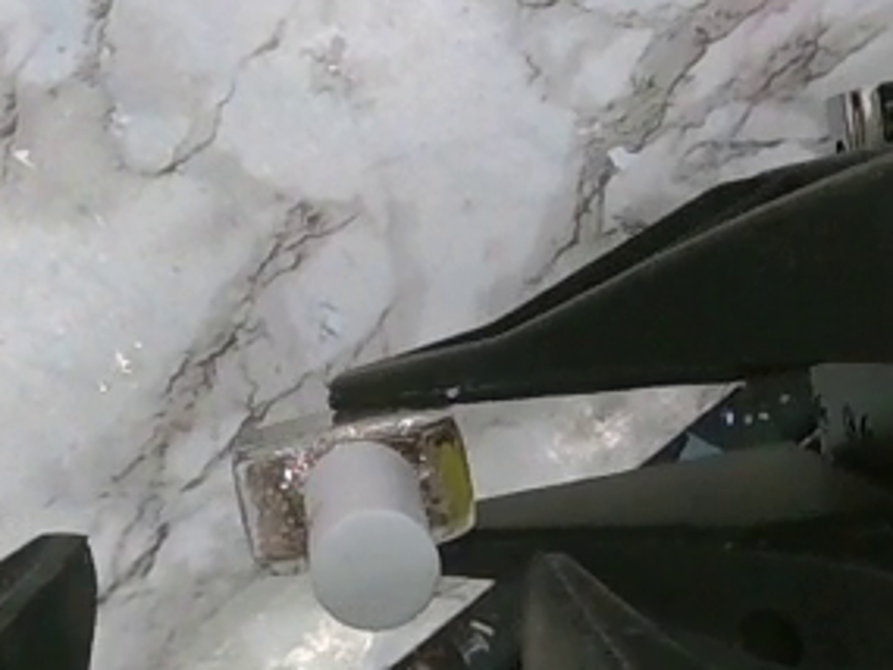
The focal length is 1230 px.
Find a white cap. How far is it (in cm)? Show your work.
Position in the image: (374, 555)
Edge pixels: (308, 550), (423, 521)
Apparent size = sqrt((423 - 308)**2 + (550 - 521)**2) = 119 px
Actual size ~ 1.4 cm
Distance from the camera = focal length * actual size / apparent size = 1230 * 1.4 / 119 = 14.5 cm
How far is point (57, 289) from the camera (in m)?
0.334
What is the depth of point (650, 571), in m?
0.164
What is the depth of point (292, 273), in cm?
34.0
